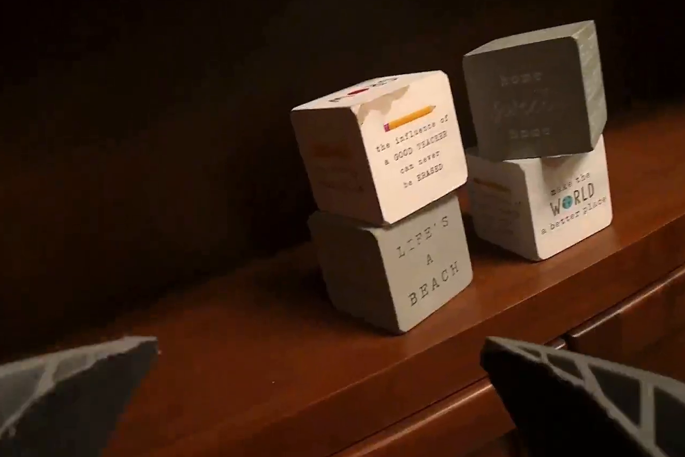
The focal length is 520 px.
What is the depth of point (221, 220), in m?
0.56
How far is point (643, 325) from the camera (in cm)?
35.5
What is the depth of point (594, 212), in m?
0.37
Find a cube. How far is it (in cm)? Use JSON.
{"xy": [390, 275], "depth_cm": 32.0}
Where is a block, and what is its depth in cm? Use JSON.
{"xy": [381, 145], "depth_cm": 30.0}
